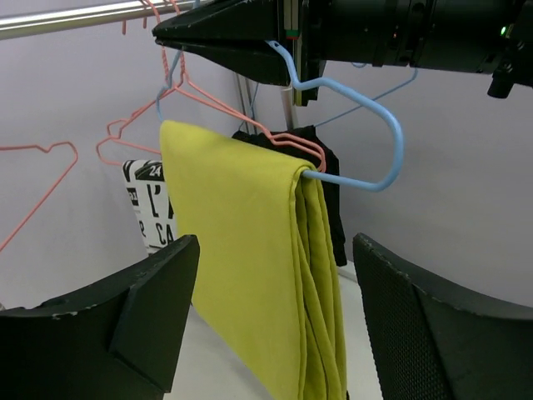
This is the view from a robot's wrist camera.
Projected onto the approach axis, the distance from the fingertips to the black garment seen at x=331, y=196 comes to 9.8 inches.
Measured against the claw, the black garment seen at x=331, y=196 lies right.
